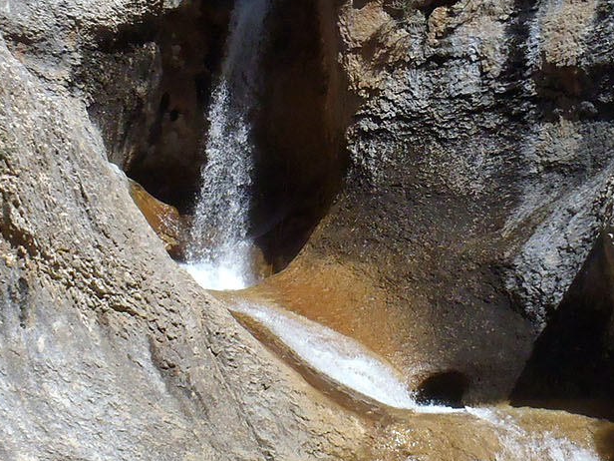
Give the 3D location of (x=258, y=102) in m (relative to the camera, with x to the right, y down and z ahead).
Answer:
(-0.88, -2.35, 22.19)

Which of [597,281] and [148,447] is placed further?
[597,281]

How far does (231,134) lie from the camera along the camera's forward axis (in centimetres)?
2208

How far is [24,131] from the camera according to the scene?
11937 millimetres

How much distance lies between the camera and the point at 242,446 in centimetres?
1221

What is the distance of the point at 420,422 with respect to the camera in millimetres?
13558

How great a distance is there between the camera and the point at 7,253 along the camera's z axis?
11.4 metres

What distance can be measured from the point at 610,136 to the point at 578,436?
18.1 feet

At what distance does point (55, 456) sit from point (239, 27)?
13.3 meters

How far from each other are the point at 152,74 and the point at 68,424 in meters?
11.4

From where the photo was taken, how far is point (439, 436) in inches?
523

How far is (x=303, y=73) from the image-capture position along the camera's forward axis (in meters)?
22.4

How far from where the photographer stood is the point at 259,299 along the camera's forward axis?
58.8 feet

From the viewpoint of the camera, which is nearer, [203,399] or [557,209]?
[203,399]

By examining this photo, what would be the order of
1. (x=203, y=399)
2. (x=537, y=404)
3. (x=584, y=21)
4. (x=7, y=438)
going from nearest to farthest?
(x=7, y=438)
(x=203, y=399)
(x=537, y=404)
(x=584, y=21)

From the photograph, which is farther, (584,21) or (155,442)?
(584,21)

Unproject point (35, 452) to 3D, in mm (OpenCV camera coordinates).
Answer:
(-2307, 1885, 10551)

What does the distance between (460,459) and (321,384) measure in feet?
6.72

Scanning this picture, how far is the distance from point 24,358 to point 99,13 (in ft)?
34.6

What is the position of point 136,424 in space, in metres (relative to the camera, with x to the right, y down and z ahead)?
(-1.59, 1.81, 11.53)

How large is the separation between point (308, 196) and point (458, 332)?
18.7 feet

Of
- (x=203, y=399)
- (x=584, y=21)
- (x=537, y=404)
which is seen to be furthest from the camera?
(x=584, y=21)

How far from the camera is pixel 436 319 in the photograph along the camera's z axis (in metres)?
17.0
